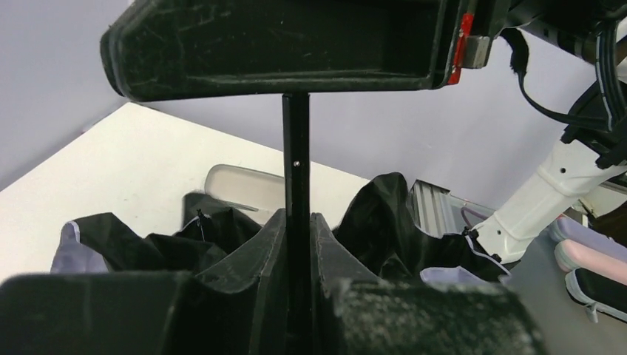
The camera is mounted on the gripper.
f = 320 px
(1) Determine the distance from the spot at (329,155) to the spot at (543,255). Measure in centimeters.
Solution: Around 55.8 centimeters.
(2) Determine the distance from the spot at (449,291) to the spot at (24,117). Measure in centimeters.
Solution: Around 69.3 centimeters.
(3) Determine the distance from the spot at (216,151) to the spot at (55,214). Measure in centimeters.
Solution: Around 31.1 centimeters.
